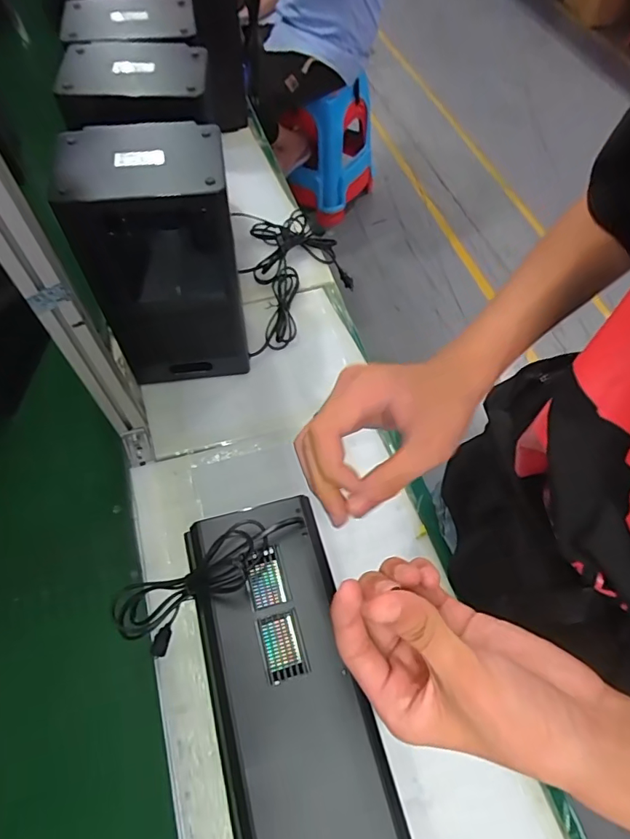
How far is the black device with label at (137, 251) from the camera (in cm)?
72.2
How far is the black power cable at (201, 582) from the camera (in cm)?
50.1
